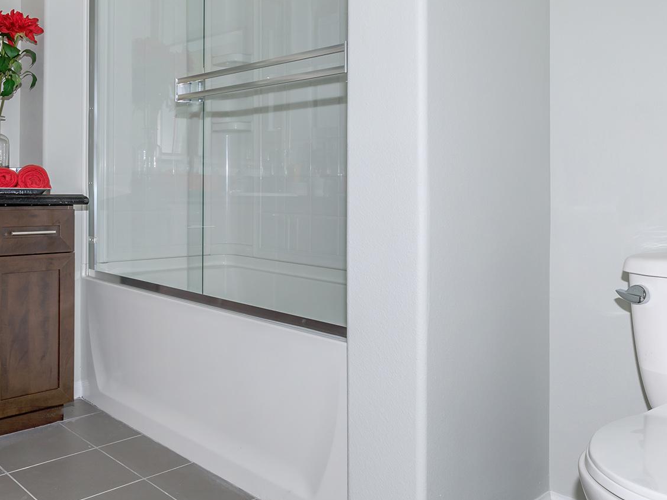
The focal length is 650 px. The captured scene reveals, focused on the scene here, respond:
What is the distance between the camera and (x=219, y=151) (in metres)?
2.29

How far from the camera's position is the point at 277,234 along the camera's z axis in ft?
6.91

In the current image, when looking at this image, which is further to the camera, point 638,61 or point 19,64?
point 19,64

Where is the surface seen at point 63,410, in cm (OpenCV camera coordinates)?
(-107, 64, 249)

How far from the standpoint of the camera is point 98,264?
8.51 ft

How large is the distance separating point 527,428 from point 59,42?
223 centimetres

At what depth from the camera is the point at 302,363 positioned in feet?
5.85

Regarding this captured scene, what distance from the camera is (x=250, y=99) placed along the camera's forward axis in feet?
7.09

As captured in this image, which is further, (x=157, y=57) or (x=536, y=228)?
(x=157, y=57)

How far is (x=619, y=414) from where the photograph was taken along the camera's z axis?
188cm

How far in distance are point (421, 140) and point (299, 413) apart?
83 cm

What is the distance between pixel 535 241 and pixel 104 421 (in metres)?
1.68

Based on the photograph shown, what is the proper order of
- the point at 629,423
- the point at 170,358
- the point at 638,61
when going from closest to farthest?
1. the point at 629,423
2. the point at 638,61
3. the point at 170,358

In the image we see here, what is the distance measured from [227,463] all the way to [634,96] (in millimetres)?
1539

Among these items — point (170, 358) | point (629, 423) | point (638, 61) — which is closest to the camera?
point (629, 423)

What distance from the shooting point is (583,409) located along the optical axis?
1938mm

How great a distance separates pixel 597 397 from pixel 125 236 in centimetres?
170

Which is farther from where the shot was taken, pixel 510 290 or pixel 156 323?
pixel 156 323

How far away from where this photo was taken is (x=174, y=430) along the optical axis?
2.22 metres

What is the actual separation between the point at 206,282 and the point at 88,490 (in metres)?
0.73

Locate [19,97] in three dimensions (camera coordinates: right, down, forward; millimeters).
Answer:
(-1402, -678, 2668)

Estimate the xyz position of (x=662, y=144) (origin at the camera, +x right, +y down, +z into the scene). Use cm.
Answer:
(80, -27, 176)

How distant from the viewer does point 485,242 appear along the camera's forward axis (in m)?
1.66
